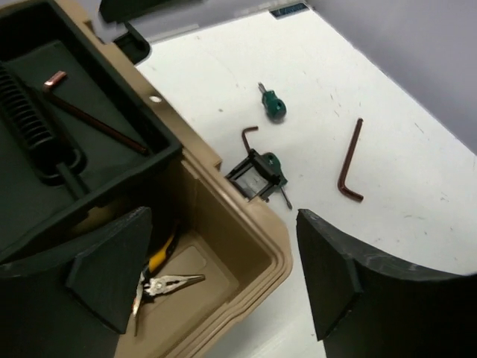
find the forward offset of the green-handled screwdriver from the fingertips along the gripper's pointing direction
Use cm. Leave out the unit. 35.1
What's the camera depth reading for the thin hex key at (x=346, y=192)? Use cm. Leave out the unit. 48.7
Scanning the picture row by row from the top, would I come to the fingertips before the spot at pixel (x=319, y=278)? Yes.
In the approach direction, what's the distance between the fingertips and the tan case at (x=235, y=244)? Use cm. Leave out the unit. 6.4
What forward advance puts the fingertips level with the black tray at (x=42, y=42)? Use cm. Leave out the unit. 29.4
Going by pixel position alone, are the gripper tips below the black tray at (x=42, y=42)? Yes.
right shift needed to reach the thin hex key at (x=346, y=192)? Yes.
